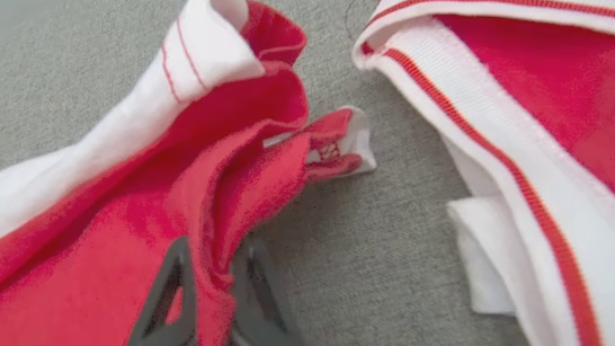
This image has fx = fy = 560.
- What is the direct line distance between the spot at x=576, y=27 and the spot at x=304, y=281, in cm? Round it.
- Roughly 9 centimeters.
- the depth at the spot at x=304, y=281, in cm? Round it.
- Roughly 15 centimeters.
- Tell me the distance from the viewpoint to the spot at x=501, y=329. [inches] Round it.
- Roughly 5 inches.
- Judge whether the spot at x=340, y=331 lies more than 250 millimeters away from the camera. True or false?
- False.
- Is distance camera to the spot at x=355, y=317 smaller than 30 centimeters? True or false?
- True.
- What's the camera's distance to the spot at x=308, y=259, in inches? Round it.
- Depth: 6 inches.
